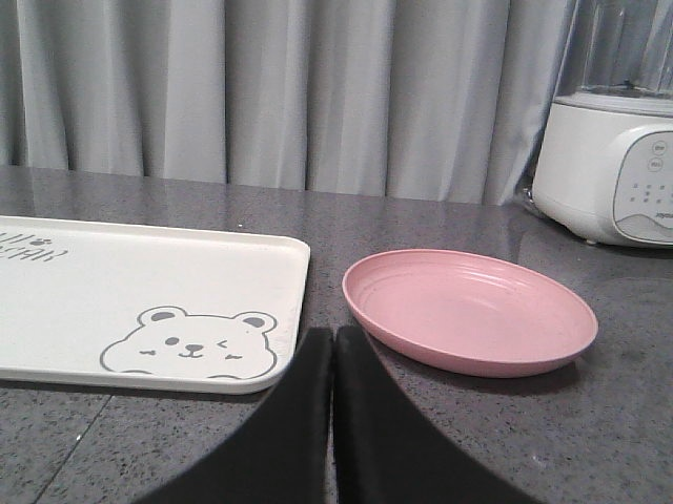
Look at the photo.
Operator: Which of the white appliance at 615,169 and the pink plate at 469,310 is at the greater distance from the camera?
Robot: the white appliance
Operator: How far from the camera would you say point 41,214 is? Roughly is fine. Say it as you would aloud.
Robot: sixty-two centimetres
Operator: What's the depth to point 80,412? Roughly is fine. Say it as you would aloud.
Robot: thirty centimetres
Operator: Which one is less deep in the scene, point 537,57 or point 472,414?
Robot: point 472,414
